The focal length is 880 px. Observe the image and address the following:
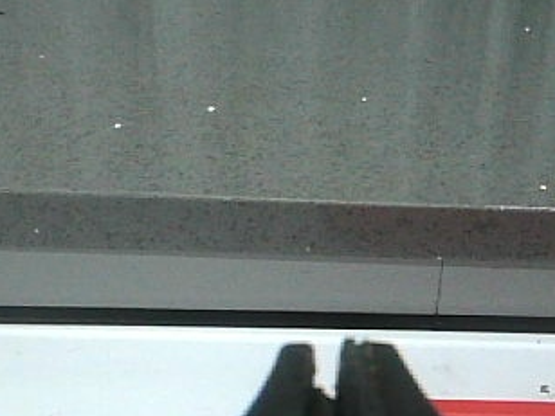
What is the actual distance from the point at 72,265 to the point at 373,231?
0.20m

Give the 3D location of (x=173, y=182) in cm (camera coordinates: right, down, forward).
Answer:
(-6.6, -1.6, 56.9)

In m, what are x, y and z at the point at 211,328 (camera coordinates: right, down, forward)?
(-0.044, 0.081, 0.595)

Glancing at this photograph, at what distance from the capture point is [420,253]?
0.56 metres

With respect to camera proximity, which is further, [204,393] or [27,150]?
[27,150]

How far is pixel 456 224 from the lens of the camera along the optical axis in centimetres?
55.2

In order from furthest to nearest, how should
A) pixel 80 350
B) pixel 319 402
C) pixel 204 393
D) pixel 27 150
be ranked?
pixel 27 150 → pixel 80 350 → pixel 204 393 → pixel 319 402

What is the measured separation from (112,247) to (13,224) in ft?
0.20

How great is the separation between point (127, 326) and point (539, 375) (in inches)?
10.63

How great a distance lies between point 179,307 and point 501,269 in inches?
8.44

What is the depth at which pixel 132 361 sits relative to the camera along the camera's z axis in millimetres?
561

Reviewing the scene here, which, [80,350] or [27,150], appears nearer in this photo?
[80,350]

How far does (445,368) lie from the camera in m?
0.56

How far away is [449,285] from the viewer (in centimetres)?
57.7

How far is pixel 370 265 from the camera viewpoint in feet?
1.87

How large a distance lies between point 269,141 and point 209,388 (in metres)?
0.19

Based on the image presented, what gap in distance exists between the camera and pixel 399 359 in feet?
0.37

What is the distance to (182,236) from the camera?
0.56m

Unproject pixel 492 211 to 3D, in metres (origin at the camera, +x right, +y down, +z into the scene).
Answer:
(0.135, 0.002, 0.547)

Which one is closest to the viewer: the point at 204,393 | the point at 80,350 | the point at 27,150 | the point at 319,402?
the point at 319,402

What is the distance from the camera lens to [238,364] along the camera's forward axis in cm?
55.8

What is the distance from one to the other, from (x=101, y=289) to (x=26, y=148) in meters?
0.11

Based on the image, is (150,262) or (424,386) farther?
(150,262)
